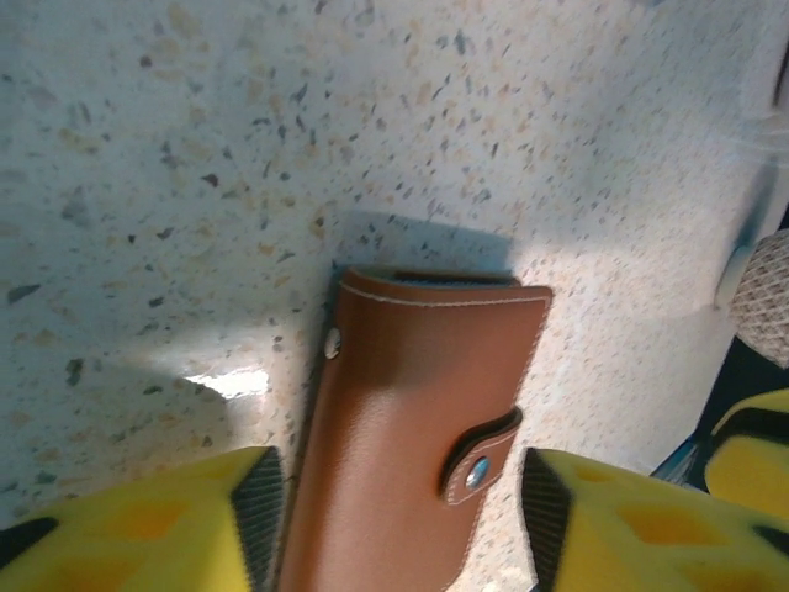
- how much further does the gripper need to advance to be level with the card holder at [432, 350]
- 2.0 cm
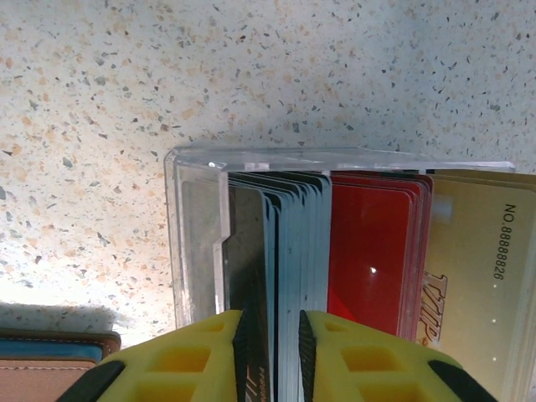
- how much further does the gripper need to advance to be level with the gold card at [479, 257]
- 1.5 cm
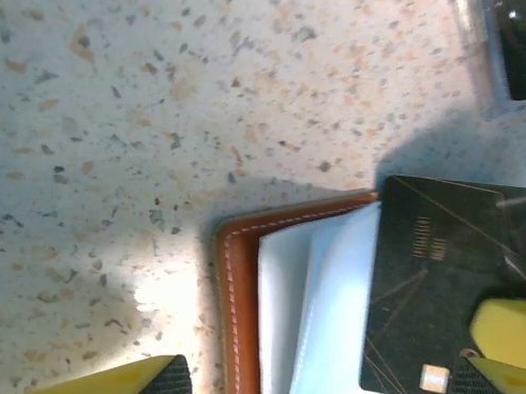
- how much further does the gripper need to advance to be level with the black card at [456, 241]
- 5.5 cm
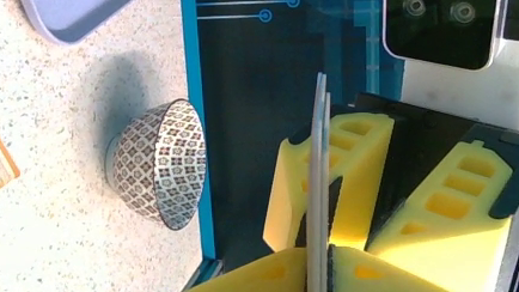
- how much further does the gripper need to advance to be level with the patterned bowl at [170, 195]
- 28.3 cm
